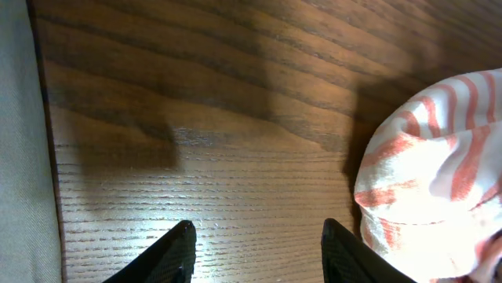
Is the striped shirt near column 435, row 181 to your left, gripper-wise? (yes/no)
no
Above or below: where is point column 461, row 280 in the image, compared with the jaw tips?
below
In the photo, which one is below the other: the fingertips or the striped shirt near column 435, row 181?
the fingertips
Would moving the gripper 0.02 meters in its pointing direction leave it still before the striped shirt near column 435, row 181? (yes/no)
yes
